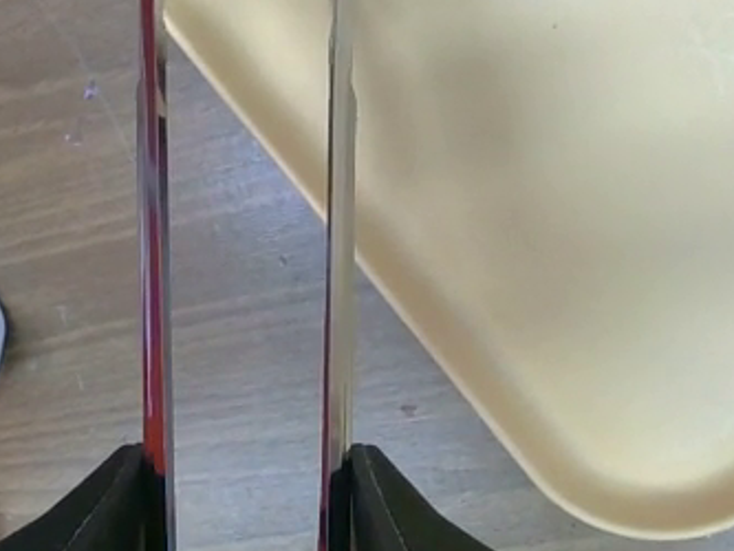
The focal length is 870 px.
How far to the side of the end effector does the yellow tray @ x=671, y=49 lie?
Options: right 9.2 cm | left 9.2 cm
right 9.2 cm
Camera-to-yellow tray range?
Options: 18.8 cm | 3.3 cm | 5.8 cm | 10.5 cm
18.8 cm
